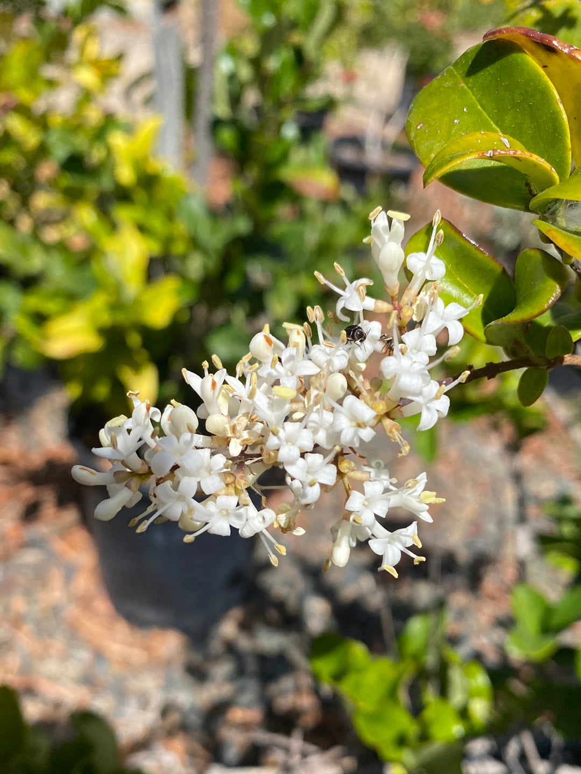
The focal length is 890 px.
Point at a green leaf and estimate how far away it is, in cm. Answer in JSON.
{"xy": [491, 108], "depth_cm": 19.5}
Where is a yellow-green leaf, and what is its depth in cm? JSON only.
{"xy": [486, 166], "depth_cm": 19.7}
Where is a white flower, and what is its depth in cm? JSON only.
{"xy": [425, 262], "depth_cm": 18.9}
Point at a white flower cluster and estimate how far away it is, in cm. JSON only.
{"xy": [298, 418], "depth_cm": 18.5}
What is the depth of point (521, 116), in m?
0.192
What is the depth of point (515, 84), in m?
0.191
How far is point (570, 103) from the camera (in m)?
0.192
